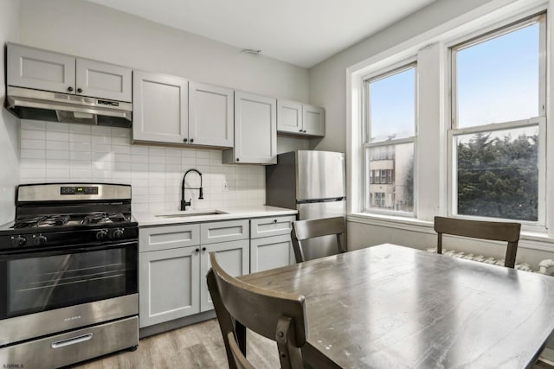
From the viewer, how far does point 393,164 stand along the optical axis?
115 inches

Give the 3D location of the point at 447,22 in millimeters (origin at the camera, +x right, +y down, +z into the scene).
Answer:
(1455, -1377, 2275)

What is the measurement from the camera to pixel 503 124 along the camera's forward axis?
2.07 m

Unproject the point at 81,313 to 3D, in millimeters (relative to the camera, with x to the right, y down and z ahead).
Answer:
(-1283, 848, 1758)

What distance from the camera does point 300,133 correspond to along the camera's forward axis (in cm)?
334

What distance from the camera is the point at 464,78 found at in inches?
92.5

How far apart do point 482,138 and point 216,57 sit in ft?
8.99

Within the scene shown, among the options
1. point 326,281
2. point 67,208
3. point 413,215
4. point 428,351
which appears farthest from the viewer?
point 413,215

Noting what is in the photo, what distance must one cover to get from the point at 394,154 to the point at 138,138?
2.55m

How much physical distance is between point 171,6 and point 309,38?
4.70ft

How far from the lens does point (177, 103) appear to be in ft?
8.12

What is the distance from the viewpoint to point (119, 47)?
250 centimetres

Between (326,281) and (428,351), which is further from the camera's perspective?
(326,281)

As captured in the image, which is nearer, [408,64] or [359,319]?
[359,319]

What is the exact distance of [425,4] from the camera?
2408 mm

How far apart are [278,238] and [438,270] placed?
1.61m

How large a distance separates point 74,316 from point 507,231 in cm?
266

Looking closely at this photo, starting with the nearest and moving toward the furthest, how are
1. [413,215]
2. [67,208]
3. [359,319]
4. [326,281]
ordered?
[359,319], [326,281], [67,208], [413,215]

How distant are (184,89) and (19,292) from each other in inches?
75.1

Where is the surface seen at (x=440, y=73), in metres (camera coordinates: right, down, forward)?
(1.47, -1.00, 2.41)

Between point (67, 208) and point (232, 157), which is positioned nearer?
point (67, 208)

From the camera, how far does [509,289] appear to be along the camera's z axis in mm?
1066

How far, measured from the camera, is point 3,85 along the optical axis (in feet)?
5.89
